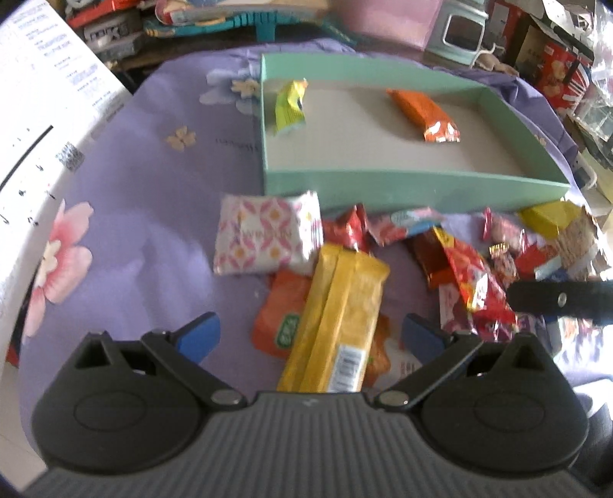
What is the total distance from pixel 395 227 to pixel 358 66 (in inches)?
10.38

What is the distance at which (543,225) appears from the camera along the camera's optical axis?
0.247 m

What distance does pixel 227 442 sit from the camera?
45mm

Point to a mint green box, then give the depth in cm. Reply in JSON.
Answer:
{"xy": [402, 188], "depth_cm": 22.1}

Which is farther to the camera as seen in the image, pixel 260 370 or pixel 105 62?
pixel 105 62

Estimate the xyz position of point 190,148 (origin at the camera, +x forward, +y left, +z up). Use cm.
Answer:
(27.6, 12.8, 10.5)

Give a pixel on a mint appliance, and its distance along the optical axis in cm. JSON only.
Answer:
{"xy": [459, 30], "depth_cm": 48.0}

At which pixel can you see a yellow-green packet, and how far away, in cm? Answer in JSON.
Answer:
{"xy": [289, 105], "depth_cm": 28.3}

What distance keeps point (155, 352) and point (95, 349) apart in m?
0.024

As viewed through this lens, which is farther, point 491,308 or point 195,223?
point 195,223

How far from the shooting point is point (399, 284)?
216 mm

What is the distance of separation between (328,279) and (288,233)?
0.142 ft

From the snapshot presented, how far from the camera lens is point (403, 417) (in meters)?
0.053

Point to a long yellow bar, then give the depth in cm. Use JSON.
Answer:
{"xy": [337, 321], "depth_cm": 16.7}

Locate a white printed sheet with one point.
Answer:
(41, 126)

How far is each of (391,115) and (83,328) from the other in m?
0.420

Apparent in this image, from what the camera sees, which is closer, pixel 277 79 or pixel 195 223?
pixel 195 223

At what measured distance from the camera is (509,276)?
0.214 meters

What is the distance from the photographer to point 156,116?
0.308 metres

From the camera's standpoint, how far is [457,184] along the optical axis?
8.80 inches

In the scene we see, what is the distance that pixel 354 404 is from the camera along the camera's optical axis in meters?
0.058

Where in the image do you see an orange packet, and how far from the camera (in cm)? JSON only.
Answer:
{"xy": [423, 109], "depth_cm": 32.8}

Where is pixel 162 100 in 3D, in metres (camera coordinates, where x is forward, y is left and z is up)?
(0.334, 0.212, 0.210)
